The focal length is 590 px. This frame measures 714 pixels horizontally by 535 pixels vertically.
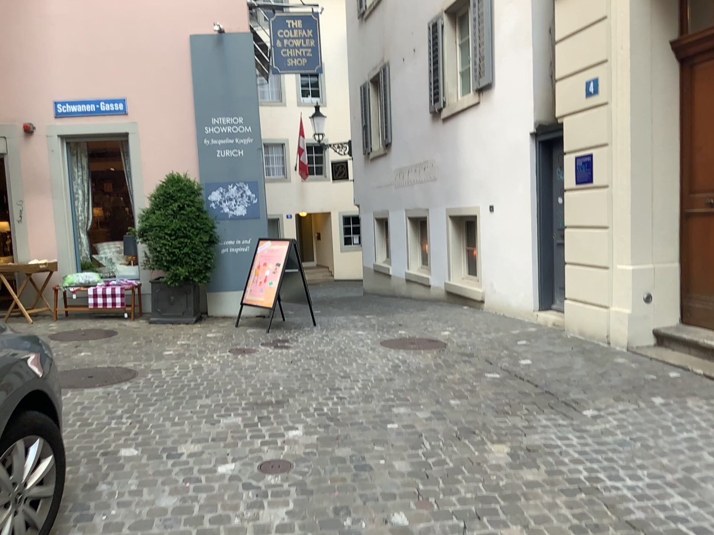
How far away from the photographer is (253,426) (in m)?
3.57

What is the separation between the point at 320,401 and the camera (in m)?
4.03

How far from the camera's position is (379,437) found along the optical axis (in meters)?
3.41

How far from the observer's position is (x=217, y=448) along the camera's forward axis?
324 cm

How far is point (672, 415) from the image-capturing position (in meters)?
3.76

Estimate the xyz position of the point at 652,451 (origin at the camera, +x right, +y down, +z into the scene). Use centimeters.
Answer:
(166, 101, 327)

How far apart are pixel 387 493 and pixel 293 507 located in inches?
17.8

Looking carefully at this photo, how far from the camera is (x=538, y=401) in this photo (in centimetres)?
405

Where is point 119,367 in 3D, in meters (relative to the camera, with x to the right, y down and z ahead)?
(-1.85, 0.80, 4.76)

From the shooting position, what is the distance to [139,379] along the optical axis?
176 inches

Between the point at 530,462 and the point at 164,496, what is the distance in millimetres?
1835

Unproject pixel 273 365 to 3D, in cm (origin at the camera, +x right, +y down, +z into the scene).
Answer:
(-64, 81, 492)

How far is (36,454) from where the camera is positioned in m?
2.30

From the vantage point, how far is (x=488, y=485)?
287 cm
